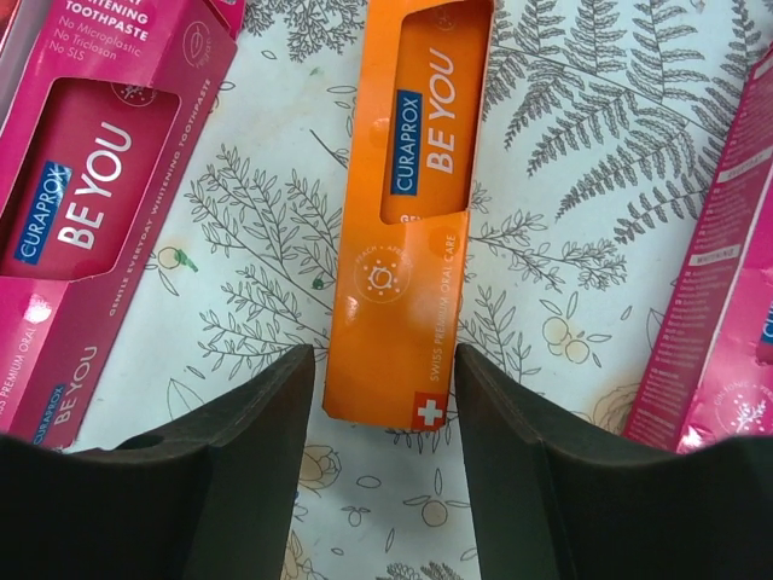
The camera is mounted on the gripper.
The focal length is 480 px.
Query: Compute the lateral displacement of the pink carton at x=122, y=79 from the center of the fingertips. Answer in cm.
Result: About 7.5 cm to the left.
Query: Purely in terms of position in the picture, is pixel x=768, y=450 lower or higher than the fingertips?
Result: In the picture, pixel x=768, y=450 appears lower than the fingertips.
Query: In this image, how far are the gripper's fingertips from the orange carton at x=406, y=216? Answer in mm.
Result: 44 mm in a straight line.
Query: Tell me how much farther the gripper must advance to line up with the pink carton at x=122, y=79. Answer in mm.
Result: 54 mm ahead.
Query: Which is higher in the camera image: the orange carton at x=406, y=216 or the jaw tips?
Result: In the camera image, the orange carton at x=406, y=216 appears higher than the jaw tips.
